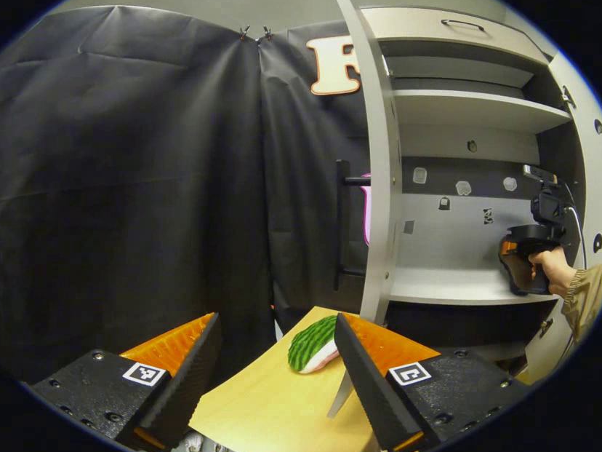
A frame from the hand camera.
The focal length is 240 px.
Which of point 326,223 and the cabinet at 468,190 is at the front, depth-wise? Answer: the cabinet at 468,190
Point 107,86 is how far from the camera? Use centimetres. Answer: 28.5 cm
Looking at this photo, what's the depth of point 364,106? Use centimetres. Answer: 63.8 cm
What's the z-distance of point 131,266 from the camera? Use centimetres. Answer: 41.1 cm
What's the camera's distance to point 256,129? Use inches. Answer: 28.6 in
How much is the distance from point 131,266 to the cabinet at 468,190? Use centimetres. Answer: 90.0 cm
